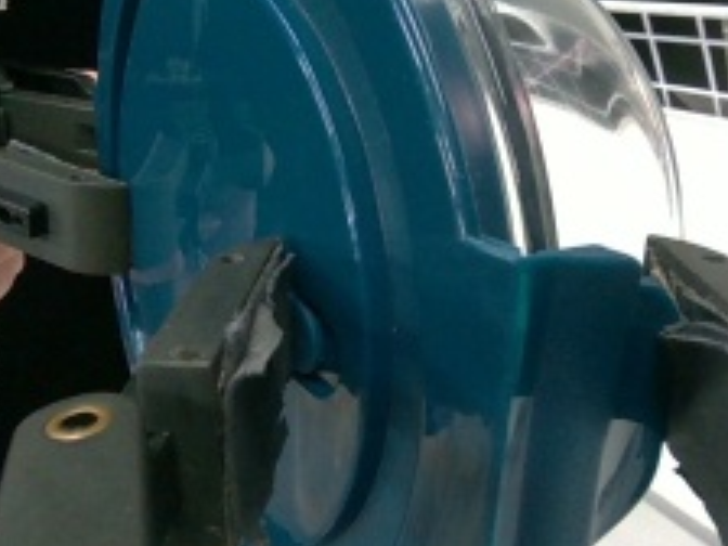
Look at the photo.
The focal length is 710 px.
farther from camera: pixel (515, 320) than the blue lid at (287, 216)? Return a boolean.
False
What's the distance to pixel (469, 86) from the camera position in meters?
0.08
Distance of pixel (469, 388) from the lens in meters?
0.08
